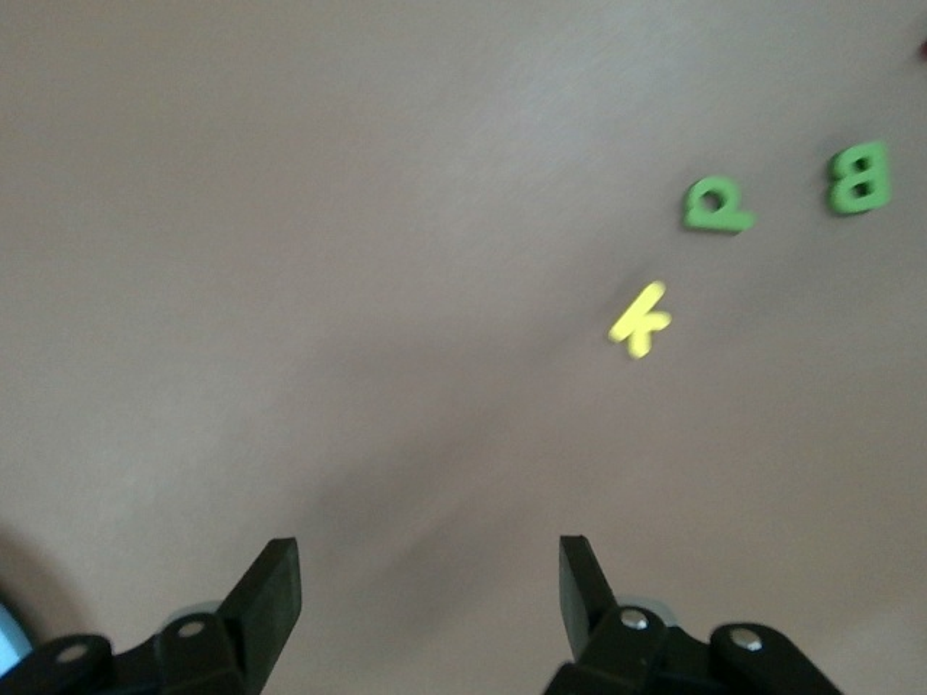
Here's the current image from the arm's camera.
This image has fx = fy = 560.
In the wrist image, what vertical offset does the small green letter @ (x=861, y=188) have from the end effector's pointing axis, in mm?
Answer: 125 millimetres up relative to the gripper axis.
